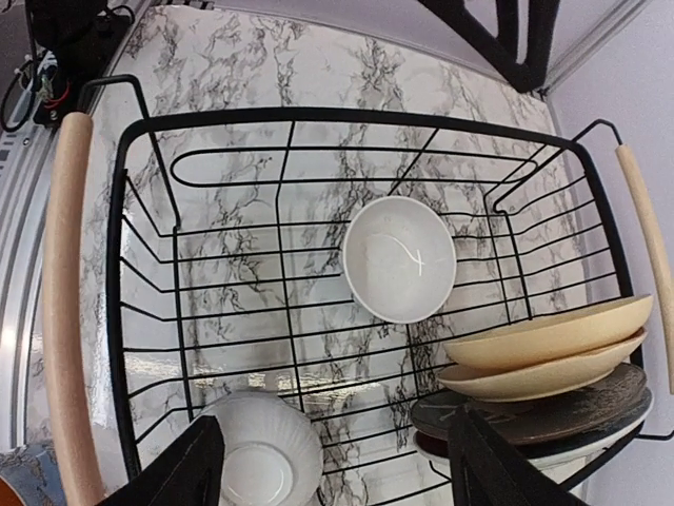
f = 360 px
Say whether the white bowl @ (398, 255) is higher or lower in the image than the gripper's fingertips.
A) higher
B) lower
A) higher
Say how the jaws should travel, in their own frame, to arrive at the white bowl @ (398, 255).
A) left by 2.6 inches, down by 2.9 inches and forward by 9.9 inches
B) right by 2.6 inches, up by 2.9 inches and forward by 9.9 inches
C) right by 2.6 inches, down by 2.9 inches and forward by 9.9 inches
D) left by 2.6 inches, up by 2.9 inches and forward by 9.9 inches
C) right by 2.6 inches, down by 2.9 inches and forward by 9.9 inches
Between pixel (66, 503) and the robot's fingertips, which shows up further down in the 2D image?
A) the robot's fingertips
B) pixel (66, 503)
B) pixel (66, 503)
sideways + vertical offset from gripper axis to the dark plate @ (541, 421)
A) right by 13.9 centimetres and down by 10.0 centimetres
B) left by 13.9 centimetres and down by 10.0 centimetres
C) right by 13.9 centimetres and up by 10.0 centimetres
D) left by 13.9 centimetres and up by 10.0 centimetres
A) right by 13.9 centimetres and down by 10.0 centimetres
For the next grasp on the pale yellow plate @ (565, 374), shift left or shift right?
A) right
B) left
A) right
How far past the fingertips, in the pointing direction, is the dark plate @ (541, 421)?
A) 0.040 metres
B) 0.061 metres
B) 0.061 metres
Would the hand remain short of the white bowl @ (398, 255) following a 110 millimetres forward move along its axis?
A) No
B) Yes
B) Yes
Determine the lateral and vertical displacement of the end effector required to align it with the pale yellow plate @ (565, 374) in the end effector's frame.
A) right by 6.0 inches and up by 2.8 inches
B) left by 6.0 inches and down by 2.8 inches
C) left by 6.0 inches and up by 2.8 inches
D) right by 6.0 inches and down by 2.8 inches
D) right by 6.0 inches and down by 2.8 inches
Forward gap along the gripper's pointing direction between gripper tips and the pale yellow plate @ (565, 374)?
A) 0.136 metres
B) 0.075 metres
B) 0.075 metres
